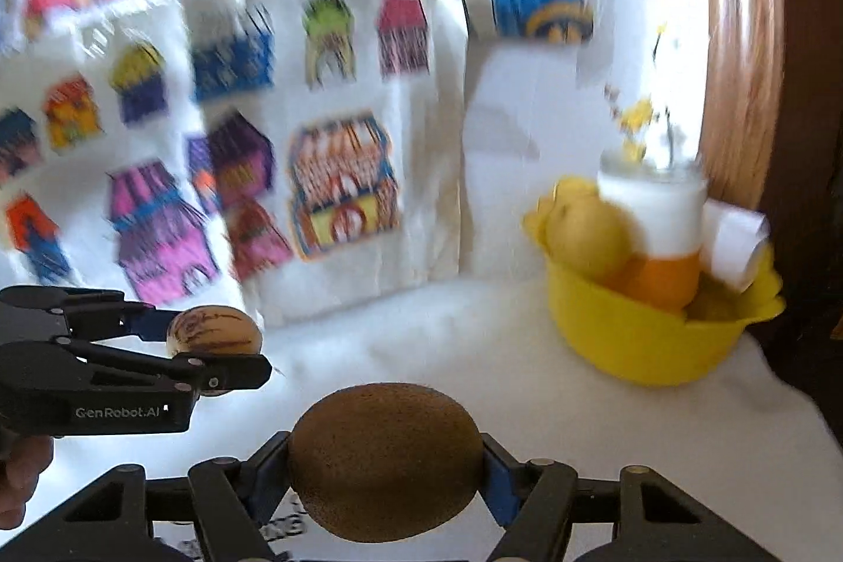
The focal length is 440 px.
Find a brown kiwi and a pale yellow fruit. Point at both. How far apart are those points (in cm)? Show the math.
Brown kiwi: pixel (386, 461), depth ~ 10.9 cm
Pale yellow fruit: pixel (585, 233), depth ~ 23.4 cm
Gap across the image ~ 15.0 cm
Depth gap = 23.4 - 10.9 = 12.5 cm
Total distance = sqrt(gap across the image**2 + depth gap**2) = sqrt(15.0**2 + 12.5**2) = 19.5 cm
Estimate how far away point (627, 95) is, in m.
0.286
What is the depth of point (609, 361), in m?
0.291
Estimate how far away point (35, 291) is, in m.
0.193
